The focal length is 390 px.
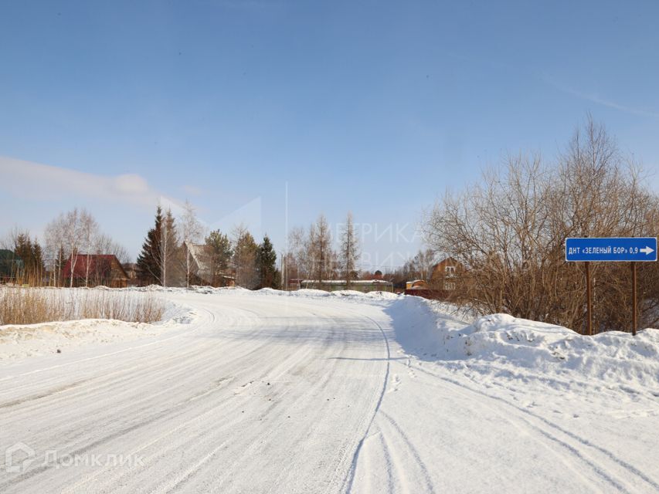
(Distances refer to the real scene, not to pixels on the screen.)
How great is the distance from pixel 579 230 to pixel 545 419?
9.45 m

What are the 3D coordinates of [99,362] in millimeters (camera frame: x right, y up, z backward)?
(-5071, -2555, -8883)

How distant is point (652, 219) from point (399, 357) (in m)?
10.2

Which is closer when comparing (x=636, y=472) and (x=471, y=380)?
(x=636, y=472)

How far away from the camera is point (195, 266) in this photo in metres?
50.6

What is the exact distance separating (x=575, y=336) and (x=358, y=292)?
27.9 metres

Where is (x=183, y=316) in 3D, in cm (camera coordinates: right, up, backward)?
(-668, -322, -1829)

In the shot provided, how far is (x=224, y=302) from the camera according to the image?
27.9 meters

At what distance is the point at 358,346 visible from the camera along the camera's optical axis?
11.2 meters

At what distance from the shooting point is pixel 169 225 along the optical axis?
5102 cm

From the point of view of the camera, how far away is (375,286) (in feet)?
149

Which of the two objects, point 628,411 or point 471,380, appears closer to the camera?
point 628,411

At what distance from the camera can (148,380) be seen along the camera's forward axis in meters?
7.31

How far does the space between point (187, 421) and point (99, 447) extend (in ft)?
3.40

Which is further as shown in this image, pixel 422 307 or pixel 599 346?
pixel 422 307

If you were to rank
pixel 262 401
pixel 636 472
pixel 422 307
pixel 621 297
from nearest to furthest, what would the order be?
pixel 636 472, pixel 262 401, pixel 621 297, pixel 422 307

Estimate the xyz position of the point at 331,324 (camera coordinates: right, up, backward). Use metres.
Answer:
(0.11, -3.21, -16.17)

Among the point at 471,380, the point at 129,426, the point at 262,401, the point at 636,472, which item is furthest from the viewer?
the point at 471,380

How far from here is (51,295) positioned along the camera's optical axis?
1459 centimetres

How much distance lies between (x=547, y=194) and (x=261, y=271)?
4610cm

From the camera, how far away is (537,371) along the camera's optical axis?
7.02 meters

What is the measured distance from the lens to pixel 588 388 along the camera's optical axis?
6027mm

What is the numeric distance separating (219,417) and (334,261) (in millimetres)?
41829
